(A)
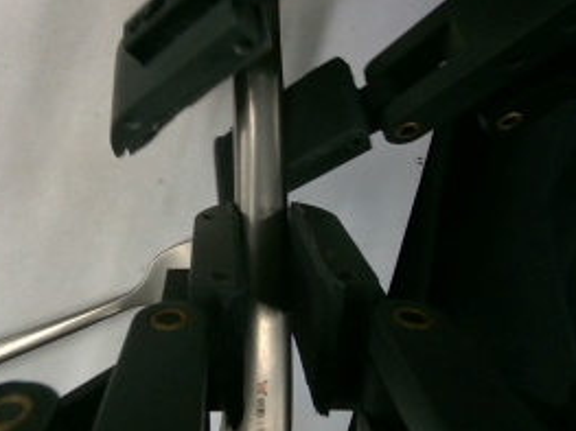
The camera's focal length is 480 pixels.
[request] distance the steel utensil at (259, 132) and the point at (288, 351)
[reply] about 43 millimeters
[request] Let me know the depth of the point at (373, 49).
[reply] about 173 millimeters
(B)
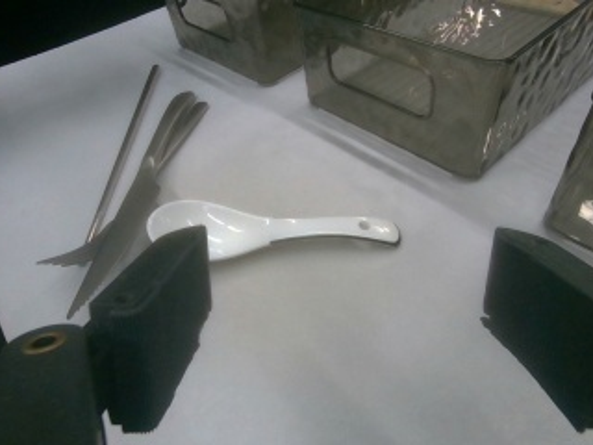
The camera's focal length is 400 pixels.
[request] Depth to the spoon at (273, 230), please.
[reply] about 230 millimeters
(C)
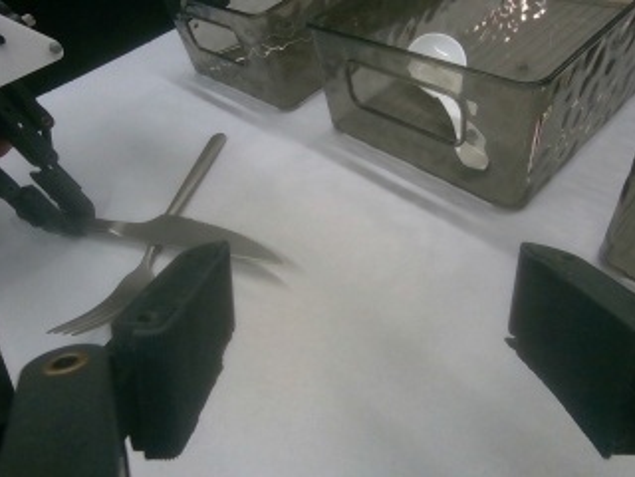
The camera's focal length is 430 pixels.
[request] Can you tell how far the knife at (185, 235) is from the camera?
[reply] about 272 millimeters
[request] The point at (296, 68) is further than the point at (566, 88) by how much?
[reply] about 135 millimeters
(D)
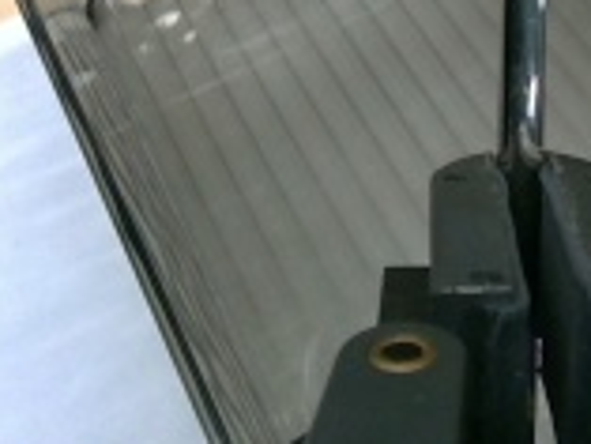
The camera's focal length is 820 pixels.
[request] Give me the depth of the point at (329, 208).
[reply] about 229 millimeters
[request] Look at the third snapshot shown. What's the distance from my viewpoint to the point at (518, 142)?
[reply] about 197 millimeters
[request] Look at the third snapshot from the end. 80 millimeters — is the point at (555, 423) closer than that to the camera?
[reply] nope
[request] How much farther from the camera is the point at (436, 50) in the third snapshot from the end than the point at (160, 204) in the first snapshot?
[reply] 45 millimeters
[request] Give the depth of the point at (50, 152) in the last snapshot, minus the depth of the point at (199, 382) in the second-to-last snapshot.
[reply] 180 millimeters
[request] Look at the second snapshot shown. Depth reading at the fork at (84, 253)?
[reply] about 237 millimeters
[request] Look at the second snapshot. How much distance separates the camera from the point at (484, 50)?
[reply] about 341 millimeters
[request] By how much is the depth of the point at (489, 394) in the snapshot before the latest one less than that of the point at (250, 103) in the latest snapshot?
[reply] 76 millimeters
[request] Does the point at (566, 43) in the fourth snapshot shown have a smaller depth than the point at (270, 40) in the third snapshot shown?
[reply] yep
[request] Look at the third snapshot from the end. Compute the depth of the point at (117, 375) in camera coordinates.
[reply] about 67 millimeters
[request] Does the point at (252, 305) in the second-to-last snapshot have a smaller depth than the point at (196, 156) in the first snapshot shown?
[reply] nope
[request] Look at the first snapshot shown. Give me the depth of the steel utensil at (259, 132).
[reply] about 87 millimeters
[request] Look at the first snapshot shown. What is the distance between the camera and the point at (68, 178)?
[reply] about 149 millimeters
